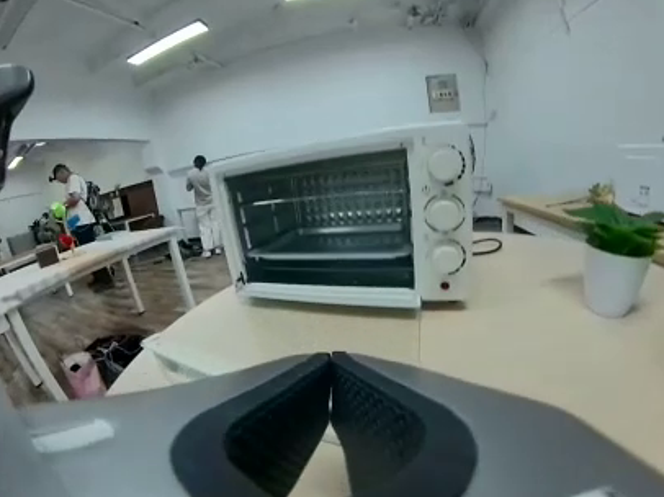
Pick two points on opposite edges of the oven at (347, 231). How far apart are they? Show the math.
Actual size ~ 26.1 cm
Endpoints: (339, 140), (354, 306)
Apparent size = sqrt((354 - 339)**2 + (306 - 140)**2) = 167 px
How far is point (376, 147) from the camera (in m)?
0.328
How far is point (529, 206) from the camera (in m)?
0.956
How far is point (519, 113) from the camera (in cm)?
237.6
